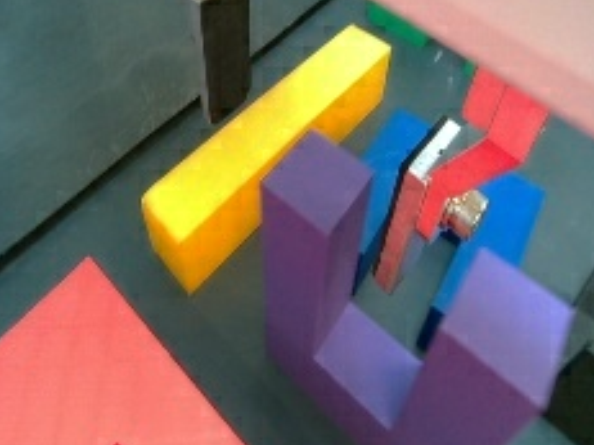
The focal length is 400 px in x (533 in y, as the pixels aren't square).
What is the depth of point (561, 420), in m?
0.198
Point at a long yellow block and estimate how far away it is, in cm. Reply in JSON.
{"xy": [209, 204], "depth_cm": 22.4}
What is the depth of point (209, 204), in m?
0.224
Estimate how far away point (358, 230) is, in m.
0.158
